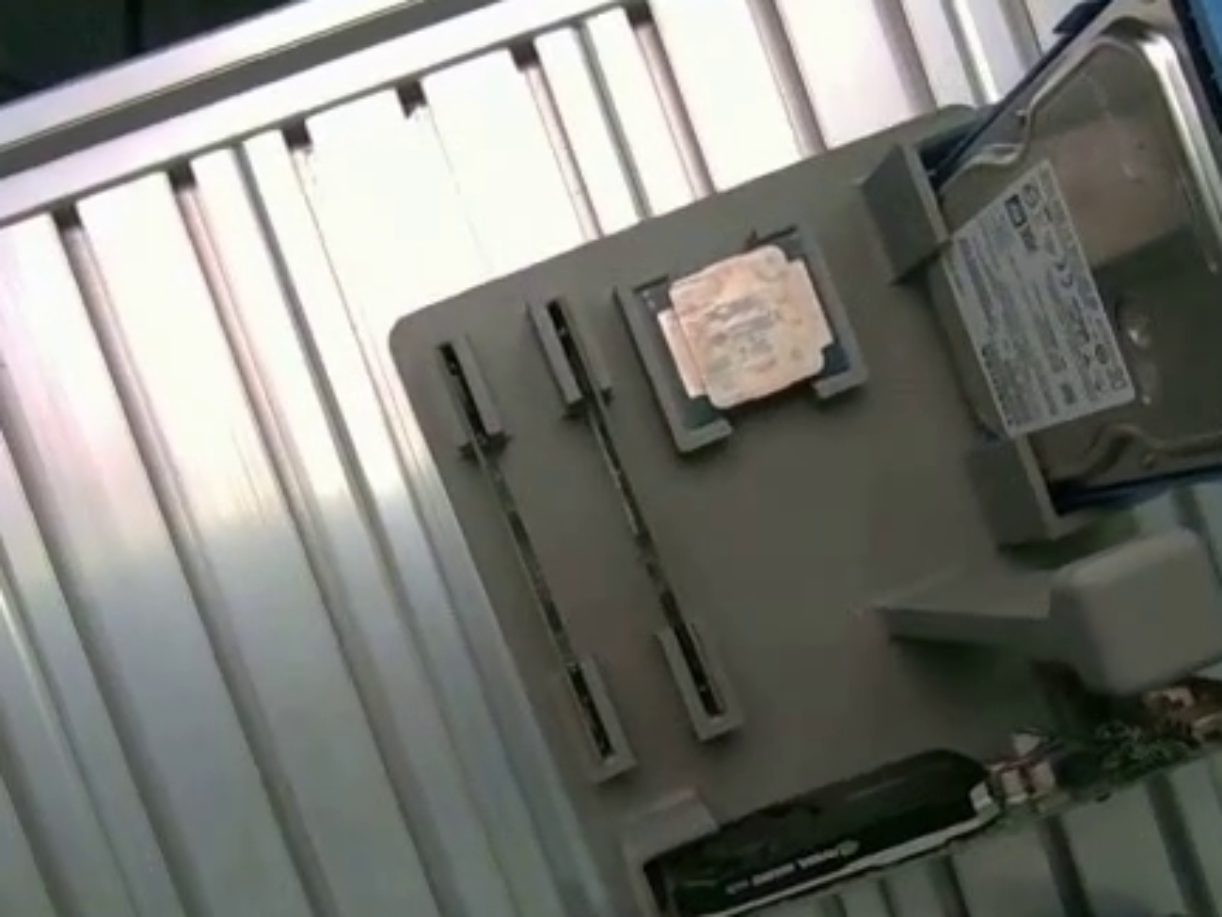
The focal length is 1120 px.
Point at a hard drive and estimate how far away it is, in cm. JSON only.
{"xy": [1150, 277], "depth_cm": 24.3}
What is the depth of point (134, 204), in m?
0.362
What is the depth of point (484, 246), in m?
0.365
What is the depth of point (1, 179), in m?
0.361
